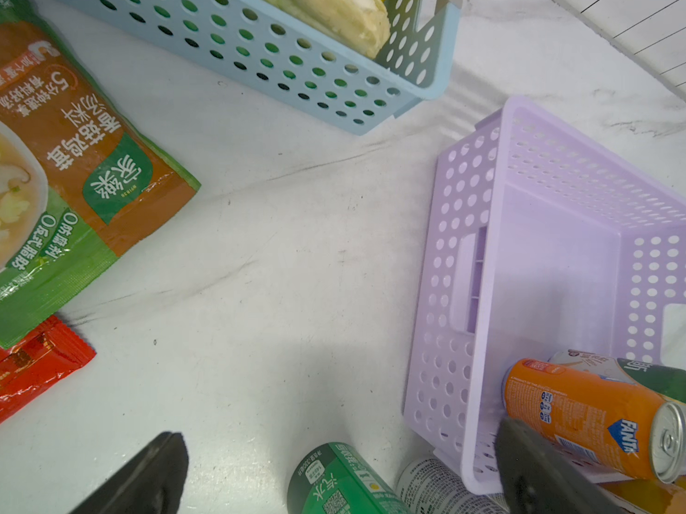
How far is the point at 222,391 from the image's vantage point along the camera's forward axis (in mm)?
210

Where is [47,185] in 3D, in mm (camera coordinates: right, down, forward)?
(-158, -36, 157)

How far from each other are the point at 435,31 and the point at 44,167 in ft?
0.789

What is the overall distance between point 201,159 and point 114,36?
0.270 ft

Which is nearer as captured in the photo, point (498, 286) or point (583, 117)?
point (498, 286)

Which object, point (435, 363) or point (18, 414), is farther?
point (435, 363)

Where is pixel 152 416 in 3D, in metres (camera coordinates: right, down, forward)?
(-0.122, 0.096, 0.190)

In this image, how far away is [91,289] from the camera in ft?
0.583

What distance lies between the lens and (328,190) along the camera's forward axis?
0.251 meters

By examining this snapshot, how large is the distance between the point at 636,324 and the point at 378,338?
0.330 metres

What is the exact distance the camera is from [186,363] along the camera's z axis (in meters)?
0.200

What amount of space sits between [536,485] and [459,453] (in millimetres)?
144

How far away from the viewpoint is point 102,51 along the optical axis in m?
0.185

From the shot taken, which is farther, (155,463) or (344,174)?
(344,174)

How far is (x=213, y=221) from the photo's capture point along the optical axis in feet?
0.692

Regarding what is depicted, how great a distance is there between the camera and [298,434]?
234 millimetres

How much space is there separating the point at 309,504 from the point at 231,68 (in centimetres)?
26.8

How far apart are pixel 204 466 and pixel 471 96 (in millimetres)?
378

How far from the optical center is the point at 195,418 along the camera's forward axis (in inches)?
7.93

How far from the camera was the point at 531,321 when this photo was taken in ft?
1.161

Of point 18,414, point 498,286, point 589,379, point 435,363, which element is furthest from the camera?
point 498,286

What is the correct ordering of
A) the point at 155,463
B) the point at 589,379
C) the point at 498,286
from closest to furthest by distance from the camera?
1. the point at 155,463
2. the point at 589,379
3. the point at 498,286

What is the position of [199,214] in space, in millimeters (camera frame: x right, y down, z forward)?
(-98, -27, 207)
